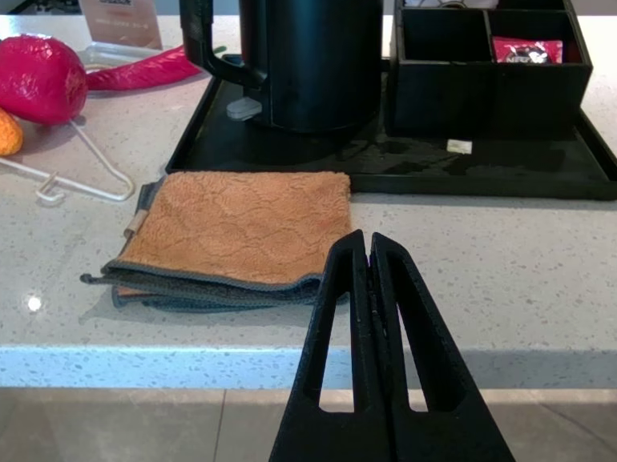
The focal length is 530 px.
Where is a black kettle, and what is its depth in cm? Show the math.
Position in the image: (306, 74)
Edges: (189, 58), (380, 58)
Apparent size = 380 - 189 = 191 px
Physical size ≈ 16.6 cm
Depth = focal length × physical size / apparent size = 530 × 16.6 / 191 = 46.1 cm
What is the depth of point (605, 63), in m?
0.622
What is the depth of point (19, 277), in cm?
33.5
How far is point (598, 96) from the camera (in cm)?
55.5
